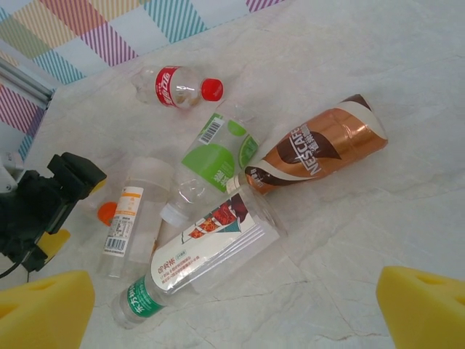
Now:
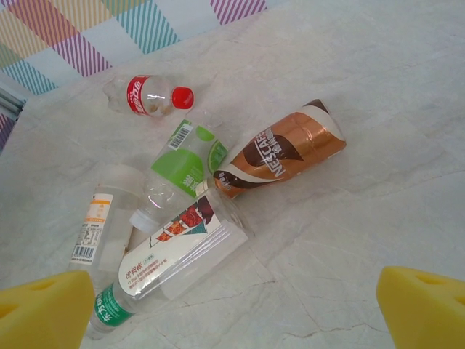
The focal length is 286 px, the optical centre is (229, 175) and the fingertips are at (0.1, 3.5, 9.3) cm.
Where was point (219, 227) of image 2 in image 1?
[253, 227]
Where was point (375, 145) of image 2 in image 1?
[418, 144]
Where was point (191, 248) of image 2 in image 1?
[224, 246]
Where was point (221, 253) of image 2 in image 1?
[254, 251]
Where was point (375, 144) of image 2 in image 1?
[419, 142]
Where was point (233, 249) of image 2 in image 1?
[264, 247]
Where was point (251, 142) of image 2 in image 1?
[285, 139]
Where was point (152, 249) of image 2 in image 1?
[184, 245]
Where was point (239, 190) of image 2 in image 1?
[271, 187]
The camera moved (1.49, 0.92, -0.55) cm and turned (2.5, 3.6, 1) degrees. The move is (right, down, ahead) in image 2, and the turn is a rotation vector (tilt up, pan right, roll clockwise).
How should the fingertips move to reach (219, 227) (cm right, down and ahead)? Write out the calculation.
In image 1: (253, 227)
Lens distortion: small
With the camera's turn undone = (253, 227) rotated by (-2.5, -3.6, -1) degrees = (236, 240)
Disparity in x = 236 - 219 = 17 px
Pixels from centre = 236 - 229 = 7 px
Depth = (focal length * move right - pixels from centre * move ahead) / disparity = (286 * 1.49 - 7 * (-0.55)) / 17 = (426.14 - (-3.85)) / 17 = 429.99 / 17 = 25.3 cm
Right of the camera = (x - centre x) * depth / focal length = (219 - 229) * 25.3 / 286 = -0.9 cm
Down from the camera = (y - centre y) * depth / focal length = (227 - 175) * 25.3 / 286 = 4.6 cm
Offset = (right, down, depth) - fingertips = (-0.9, 4.6, 25.3) - (0.1, 3.5, 9.3) = (-1.0, 1.1, 16.0) cm
Between the fingers? no
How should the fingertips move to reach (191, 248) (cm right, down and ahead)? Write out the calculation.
In image 1: (224, 246)
Lens distortion: small
With the camera's turn undone = (224, 246) rotated by (-2.5, -3.6, -1) degrees = (207, 260)
Disparity in x = 207 - 191 = 16 px
Pixels from centre = 207 - 229 = -22 px
Depth = (focal length * move right - pixels from centre * move ahead) / disparity = (286 * 1.49 - (-22) * (-0.55)) / 16 = (426.14 - 12.1) / 16 = 414.04 / 16 = 25.9 cm
Right of the camera = (x - centre x) * depth / focal length = (191 - 229) * 25.9 / 286 = -3.4 cm
Down from the camera = (y - centre y) * depth / focal length = (248 - 175) * 25.9 / 286 = 6.6 cm
Offset = (right, down, depth) - fingertips = (-3.4, 6.6, 25.9) - (0.1, 3.5, 9.3) = (-3.5, 3.1, 16.6) cm
Between the fingers? no
